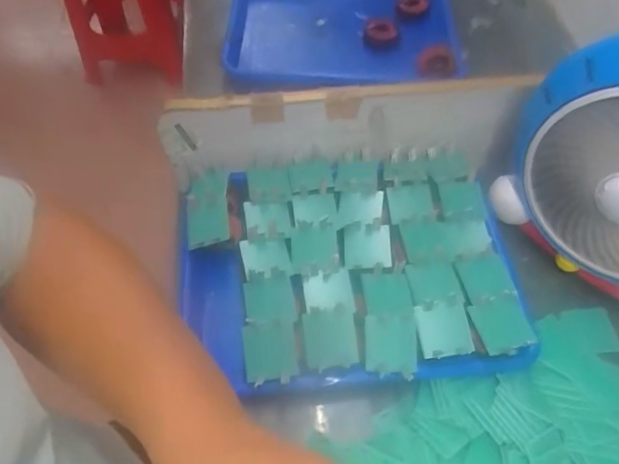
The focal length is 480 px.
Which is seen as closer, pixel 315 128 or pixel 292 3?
pixel 315 128

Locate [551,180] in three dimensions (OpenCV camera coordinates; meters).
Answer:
(0.238, -0.050, 0.471)

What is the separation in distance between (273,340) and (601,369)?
0.31 metres

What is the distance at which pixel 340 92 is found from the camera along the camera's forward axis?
48.4 cm

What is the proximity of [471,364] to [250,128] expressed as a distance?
31.5cm

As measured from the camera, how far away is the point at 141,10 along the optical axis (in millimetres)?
1689

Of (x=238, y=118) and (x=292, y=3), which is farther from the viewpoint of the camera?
(x=292, y=3)

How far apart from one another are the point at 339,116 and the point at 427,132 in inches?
4.02

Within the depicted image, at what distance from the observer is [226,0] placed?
0.83 m

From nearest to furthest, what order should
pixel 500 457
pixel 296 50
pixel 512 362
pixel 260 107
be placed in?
pixel 500 457
pixel 512 362
pixel 260 107
pixel 296 50

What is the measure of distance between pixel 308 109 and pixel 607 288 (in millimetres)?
352

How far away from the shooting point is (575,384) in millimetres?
442

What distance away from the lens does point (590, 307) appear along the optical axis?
495 mm

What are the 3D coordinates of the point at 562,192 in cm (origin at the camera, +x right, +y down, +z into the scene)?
(24.7, -3.8, 47.0)

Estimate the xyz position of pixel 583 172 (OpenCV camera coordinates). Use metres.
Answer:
(0.252, -0.055, 0.443)

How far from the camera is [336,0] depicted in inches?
32.83

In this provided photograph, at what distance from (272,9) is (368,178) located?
1.395ft

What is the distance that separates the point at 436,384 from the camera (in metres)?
0.42

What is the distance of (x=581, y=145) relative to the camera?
431 mm

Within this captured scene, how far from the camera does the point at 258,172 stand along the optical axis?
518 millimetres

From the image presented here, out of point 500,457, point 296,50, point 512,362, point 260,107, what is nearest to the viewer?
point 500,457

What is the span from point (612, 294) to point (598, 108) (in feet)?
0.64

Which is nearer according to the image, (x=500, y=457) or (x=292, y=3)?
(x=500, y=457)
